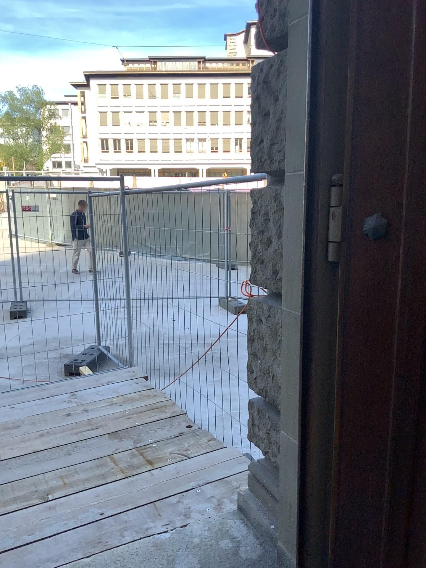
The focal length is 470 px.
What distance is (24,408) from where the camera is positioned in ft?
11.7

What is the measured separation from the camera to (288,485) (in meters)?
1.89

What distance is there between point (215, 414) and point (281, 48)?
3137 mm

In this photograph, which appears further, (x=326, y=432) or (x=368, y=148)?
(x=326, y=432)

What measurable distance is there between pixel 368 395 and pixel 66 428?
258 centimetres

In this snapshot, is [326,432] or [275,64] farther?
[275,64]

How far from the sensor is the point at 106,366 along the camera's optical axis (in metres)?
4.60

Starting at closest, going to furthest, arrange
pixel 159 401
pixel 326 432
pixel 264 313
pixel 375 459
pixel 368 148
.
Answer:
pixel 368 148 < pixel 375 459 < pixel 326 432 < pixel 264 313 < pixel 159 401

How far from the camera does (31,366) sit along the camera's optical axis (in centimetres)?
440

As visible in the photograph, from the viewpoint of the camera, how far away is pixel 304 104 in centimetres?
136

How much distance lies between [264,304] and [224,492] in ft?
3.77

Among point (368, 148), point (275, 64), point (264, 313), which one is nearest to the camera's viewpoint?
point (368, 148)

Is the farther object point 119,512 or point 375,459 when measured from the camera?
point 119,512

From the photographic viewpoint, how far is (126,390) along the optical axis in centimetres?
394

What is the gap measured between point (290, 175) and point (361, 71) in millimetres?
530

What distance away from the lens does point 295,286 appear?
5.47 feet

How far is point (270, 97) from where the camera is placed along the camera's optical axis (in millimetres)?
1879

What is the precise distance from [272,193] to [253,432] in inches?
44.2

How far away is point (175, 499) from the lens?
2.49 metres

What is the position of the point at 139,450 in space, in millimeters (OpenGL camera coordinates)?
(-457, -1090, -2980)

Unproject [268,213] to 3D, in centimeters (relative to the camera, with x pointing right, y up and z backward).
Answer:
(24, 27, -199)

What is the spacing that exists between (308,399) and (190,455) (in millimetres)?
1783

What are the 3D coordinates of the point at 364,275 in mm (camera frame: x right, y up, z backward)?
(387, 7, -1204)
